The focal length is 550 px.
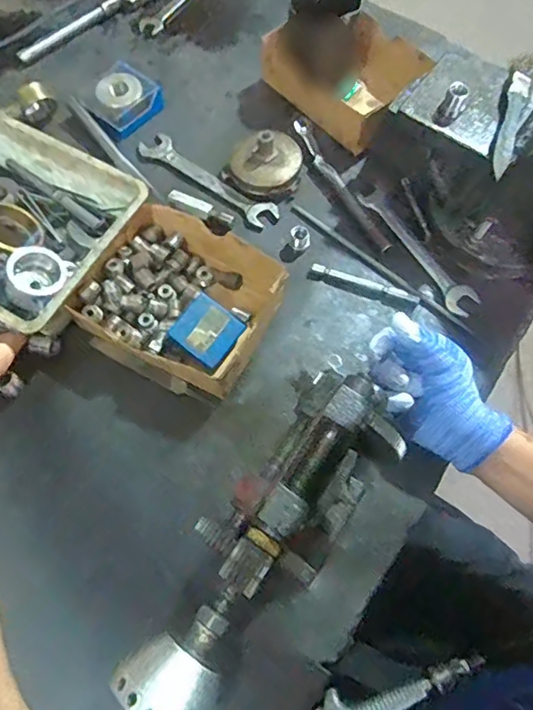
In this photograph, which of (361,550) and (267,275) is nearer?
(361,550)

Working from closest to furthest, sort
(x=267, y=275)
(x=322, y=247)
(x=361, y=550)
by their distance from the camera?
(x=361, y=550) → (x=267, y=275) → (x=322, y=247)

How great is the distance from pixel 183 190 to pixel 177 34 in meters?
0.246

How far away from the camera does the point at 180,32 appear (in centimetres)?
66.7

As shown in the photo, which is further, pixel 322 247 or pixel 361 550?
pixel 322 247

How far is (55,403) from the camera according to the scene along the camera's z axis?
1.620 ft

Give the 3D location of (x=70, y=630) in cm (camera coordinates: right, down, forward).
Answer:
(-14.1, 19.7, 40.4)

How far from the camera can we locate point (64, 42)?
63.9 centimetres

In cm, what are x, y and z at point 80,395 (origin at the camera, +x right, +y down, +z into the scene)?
(-16.8, 3.6, 49.6)

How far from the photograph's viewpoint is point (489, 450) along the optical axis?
430 mm

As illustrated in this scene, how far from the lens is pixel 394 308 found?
53.0 centimetres

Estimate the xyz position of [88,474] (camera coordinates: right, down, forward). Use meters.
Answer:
(-0.150, 0.100, 0.466)

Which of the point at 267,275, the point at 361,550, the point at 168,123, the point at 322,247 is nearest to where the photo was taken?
the point at 361,550

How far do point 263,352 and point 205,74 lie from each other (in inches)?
14.59

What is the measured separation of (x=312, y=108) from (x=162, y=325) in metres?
0.303

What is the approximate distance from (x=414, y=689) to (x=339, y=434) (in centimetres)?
35.0

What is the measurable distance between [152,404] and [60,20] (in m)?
0.532

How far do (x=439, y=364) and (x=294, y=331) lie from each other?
0.146 metres

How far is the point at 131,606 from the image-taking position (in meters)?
0.419

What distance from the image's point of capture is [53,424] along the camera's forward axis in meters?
0.487

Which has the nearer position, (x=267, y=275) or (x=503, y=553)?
(x=267, y=275)

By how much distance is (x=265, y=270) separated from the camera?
499mm

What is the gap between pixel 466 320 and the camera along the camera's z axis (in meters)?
0.525
